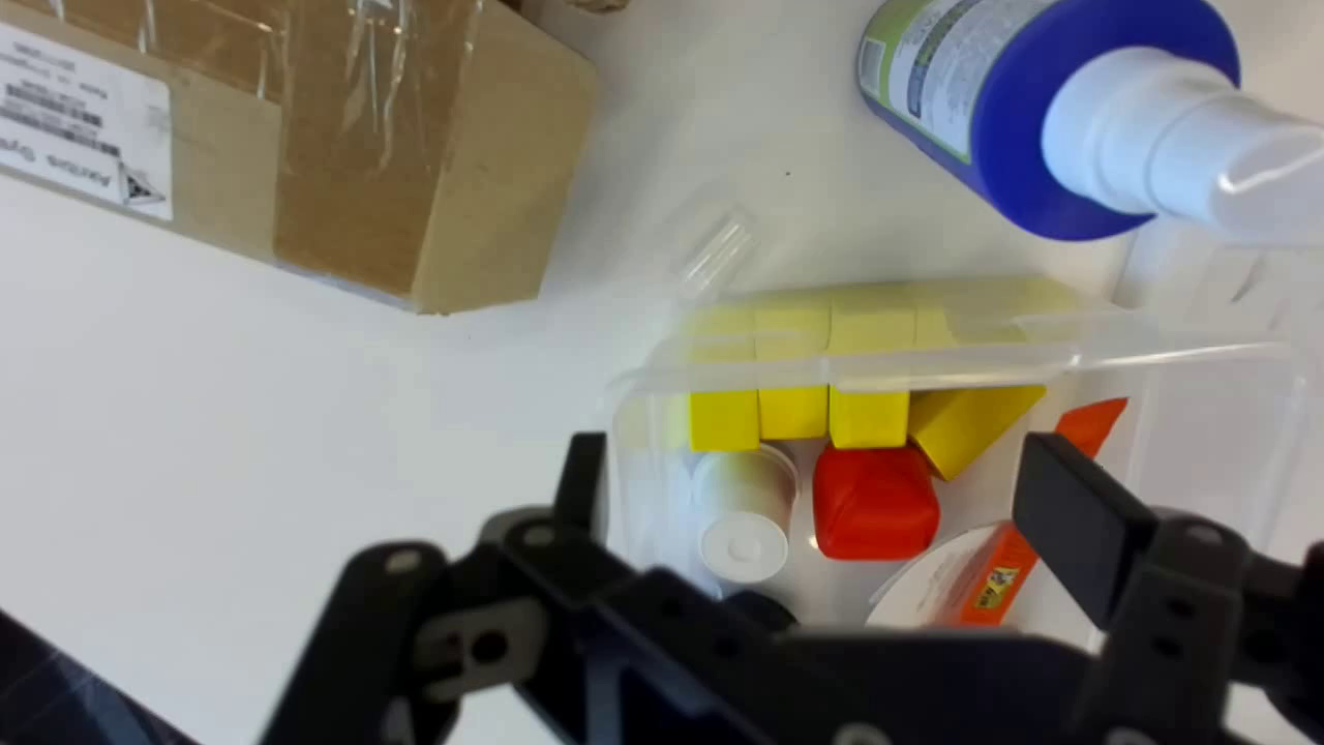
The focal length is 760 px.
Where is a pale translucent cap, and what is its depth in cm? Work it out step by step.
Location: (1165, 146)
Endpoints: (1175, 216), (1213, 67)
Size in the image = sqrt((1213 - 1175)^2 + (216 - 67)^2) = 154 px
Physical size: about 2.5 cm
Depth = focal length * physical size / size in the image = 760 * 2.5 / 154 = 12.3 cm
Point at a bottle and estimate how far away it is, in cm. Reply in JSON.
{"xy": [1069, 99], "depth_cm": 13.9}
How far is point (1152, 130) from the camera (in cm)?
12.1
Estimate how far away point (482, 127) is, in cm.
23.6
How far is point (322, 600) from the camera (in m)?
0.42
